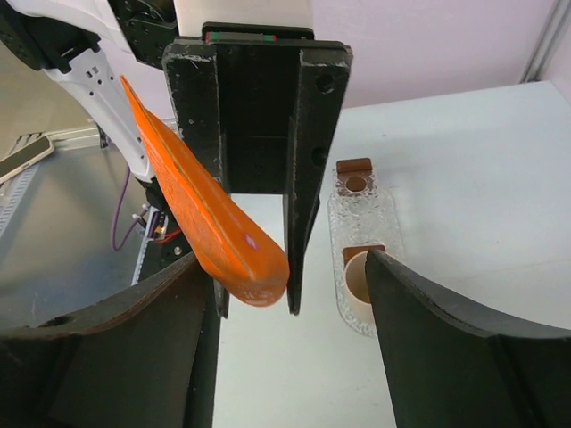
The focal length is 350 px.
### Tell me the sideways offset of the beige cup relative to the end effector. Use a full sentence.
The lateral offset of the beige cup from the gripper fingertips is 98 millimetres right.

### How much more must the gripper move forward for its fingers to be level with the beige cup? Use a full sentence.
Along the tool axis, the beige cup sits beyond the tool tip by 166 millimetres.

